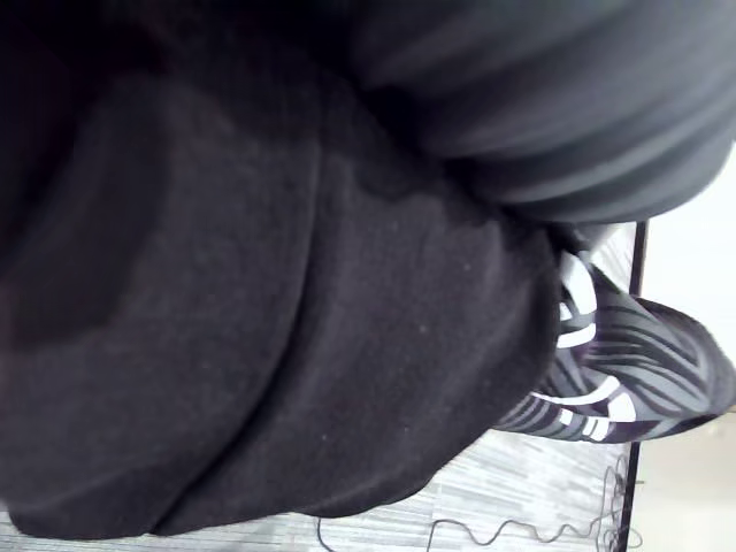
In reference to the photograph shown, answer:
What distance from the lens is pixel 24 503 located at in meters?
0.051

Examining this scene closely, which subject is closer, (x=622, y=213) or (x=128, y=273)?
(x=128, y=273)

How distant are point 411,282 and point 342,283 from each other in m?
0.013

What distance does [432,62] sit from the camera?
4.4 cm

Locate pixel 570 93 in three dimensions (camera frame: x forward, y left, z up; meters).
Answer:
(0.043, -0.024, 0.024)

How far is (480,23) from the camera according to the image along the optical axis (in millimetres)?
41

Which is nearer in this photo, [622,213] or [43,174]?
[43,174]

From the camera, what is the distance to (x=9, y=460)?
0.152 feet

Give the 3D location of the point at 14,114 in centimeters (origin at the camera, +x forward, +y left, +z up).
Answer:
(3.8, 4.0, 1.9)

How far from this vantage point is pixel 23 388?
42 mm

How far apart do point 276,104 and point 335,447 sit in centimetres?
5.4

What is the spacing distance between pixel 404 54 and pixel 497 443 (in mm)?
1446

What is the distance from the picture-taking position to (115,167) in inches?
1.58

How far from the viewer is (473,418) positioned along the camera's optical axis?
0.255 ft

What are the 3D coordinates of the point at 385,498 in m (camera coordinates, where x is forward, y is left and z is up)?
(0.079, -0.002, -0.048)

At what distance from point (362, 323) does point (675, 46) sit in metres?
0.052

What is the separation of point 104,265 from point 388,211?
0.036 meters

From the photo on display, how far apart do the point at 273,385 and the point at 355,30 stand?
48 millimetres

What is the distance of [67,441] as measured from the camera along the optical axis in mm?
45

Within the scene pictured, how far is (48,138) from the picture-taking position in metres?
0.039
